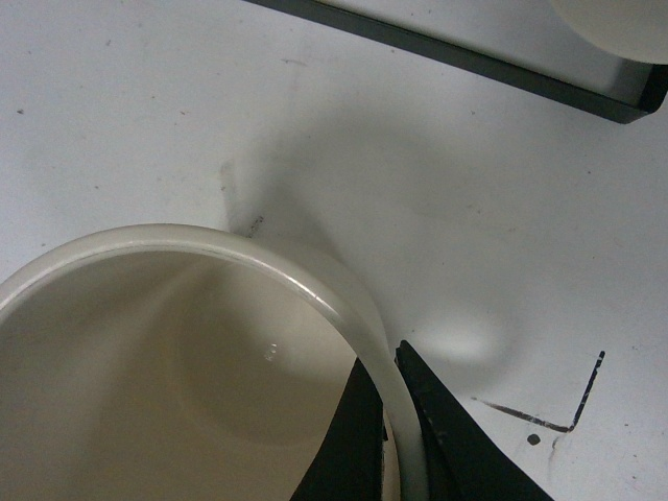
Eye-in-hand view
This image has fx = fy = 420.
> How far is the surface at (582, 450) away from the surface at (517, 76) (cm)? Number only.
14.8
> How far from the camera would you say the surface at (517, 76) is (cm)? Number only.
15.6
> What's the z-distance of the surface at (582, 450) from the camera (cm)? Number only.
16.3
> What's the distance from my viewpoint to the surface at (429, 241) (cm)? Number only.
16.2
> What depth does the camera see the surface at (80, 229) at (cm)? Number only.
17.4
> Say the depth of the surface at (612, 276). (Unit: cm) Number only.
15.9
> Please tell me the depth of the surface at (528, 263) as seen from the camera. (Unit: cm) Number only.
16.1
